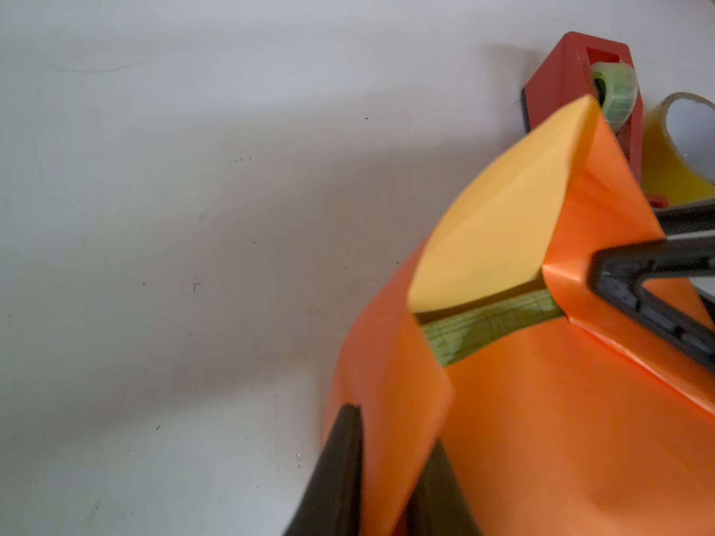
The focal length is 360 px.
Query: Calculate the gripper-frame translation, excluding approach, that aligns the gripper with the red tape dispenser seen at (569, 77).
A) 5.7 inches right, 2.4 inches down
B) 5.7 inches left, 2.4 inches down
C) 5.7 inches right, 2.4 inches up
D) 5.7 inches left, 2.4 inches up
Result: C)
Query: With 14 inches more along my pointing direction, would I still be short of the red tape dispenser seen at (569, 77)?
A) No
B) Yes
Result: A)
